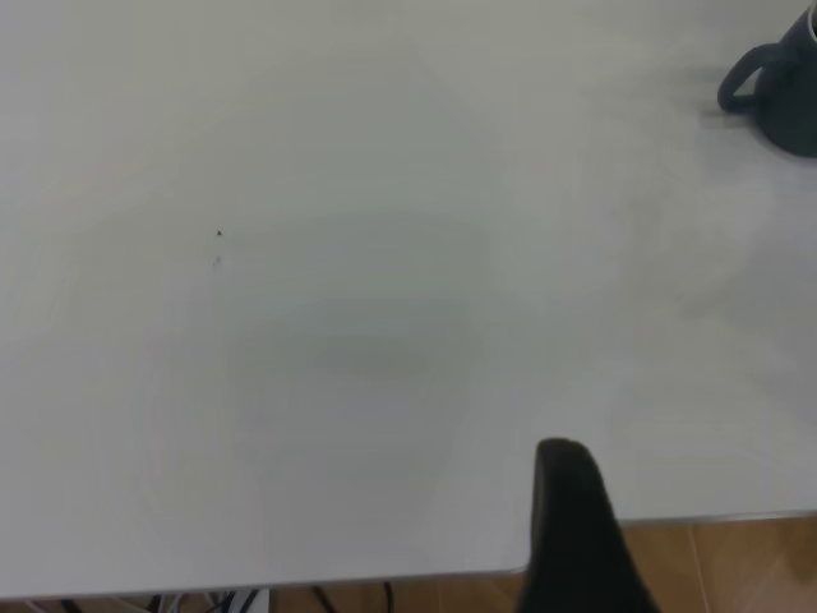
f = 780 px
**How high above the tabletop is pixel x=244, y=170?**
It's 0 centimetres up.

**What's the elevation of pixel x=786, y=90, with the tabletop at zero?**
It's 5 centimetres up.

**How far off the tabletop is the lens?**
The camera is at 47 centimetres.

